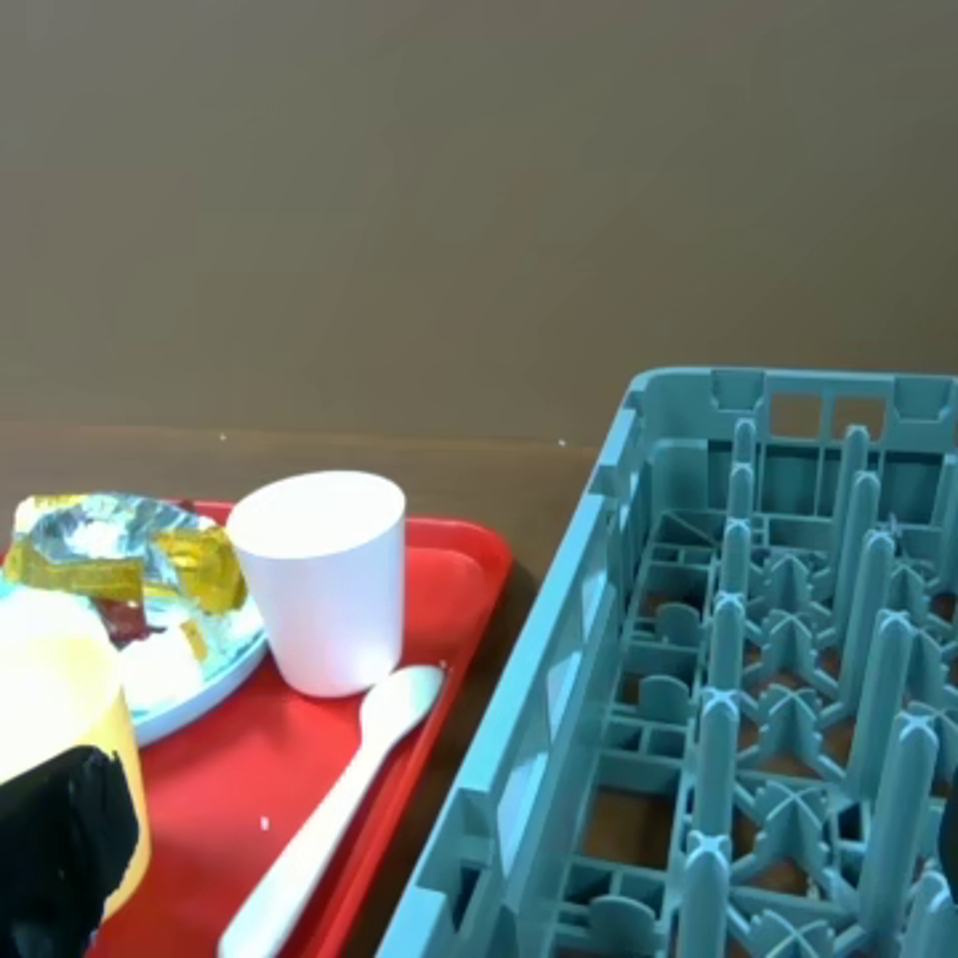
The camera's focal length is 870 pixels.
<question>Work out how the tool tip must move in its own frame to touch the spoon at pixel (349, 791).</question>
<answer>left: 70 millimeters, down: 175 millimeters, forward: 177 millimeters</answer>
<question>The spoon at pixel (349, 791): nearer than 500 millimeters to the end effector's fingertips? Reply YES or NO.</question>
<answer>YES</answer>
